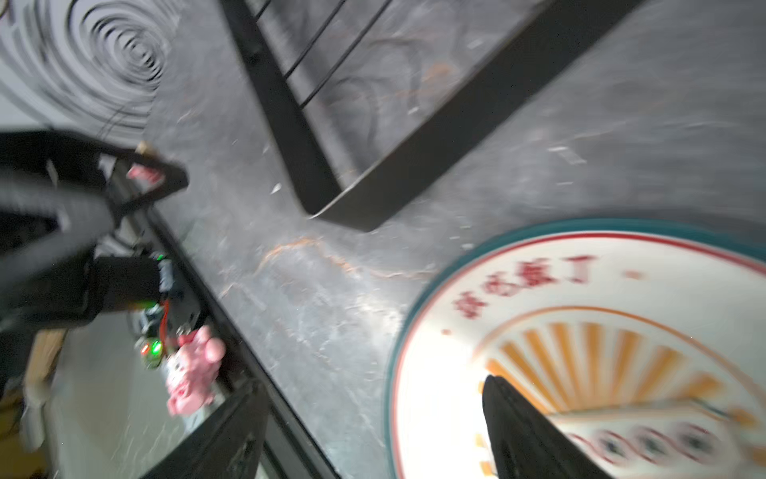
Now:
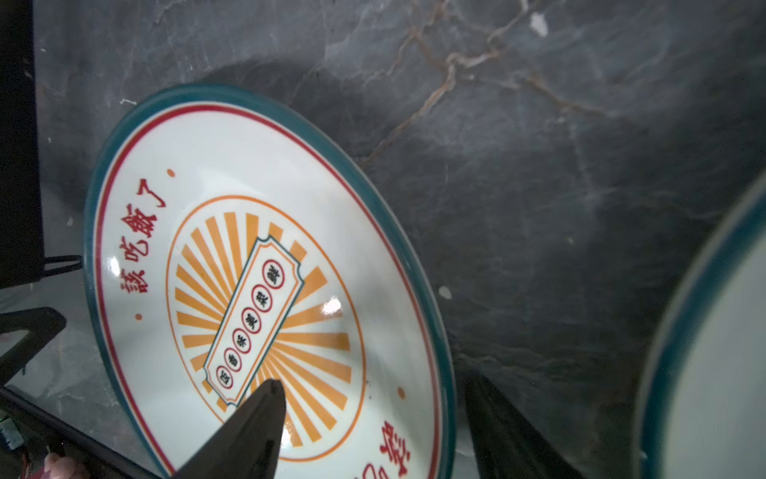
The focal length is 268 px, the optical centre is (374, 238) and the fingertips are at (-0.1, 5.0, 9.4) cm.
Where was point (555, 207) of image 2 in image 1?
out of view
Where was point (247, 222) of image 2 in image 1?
[695, 377]
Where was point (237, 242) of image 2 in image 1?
[657, 381]
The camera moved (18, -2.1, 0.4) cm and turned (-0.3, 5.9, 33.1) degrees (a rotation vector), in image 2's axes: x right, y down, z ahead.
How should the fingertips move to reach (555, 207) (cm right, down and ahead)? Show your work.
Same point in image 1: out of view, so can't triangulate
Estimated depth ≈ 7.7 cm
Right of the camera = (x - centre x) · depth / focal length = (555 - 374) · 7.7 / 268 = 5.2 cm
Down from the camera = (y - centre y) · depth / focal length = (207 - 238) · 7.7 / 268 = -0.9 cm
Offset = (right, down, depth) - fingertips = (5.2, -0.9, 7.7) - (-0.1, 5.0, 9.4) = (5.3, -5.9, -1.7) cm
Between the fingers? no
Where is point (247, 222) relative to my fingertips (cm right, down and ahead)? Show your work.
Same point in image 1: (695, 377)
Lens distortion: small
With the camera's turn undone = (695, 377) rotated by (0.3, -5.9, -33.1) degrees = (655, 192)
Shift in x = 655 - 247 = 408 px
Pixels from centre = 655 - 374 = 281 px
Depth = (focal length · move right - pixels from centre · move ahead) / shift = (268 · 18 - 281 · 0.4) / 408 = (4824 - 112.4) / 408 = 4711.6 / 408 = 11.5 cm
Right of the camera = (x - centre x) · depth / focal length = (247 - 374) · 11.5 / 268 = -5.4 cm
Down from the camera = (y - centre y) · depth / focal length = (222 - 238) · 11.5 / 268 = -0.7 cm
Offset = (right, down, depth) - fingertips = (-5.4, -0.7, 11.5) - (-0.1, 5.0, 9.4) = (-5.3, -5.7, 2.1) cm
Between the fingers? no
